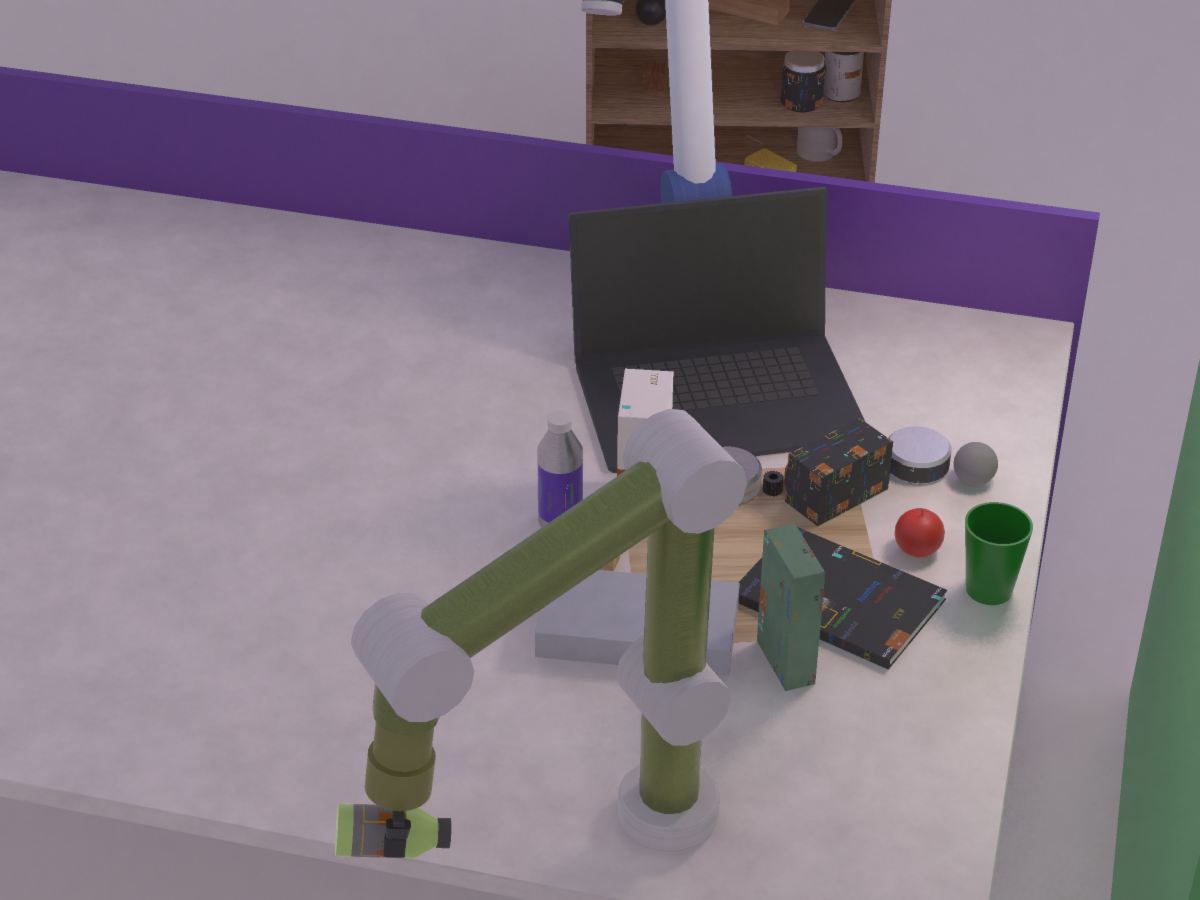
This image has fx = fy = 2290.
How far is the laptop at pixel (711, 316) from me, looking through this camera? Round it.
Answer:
Roughly 314 centimetres
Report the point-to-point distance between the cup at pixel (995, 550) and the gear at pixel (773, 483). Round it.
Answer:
Roughly 34 centimetres
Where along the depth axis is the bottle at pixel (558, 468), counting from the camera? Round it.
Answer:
Roughly 280 centimetres
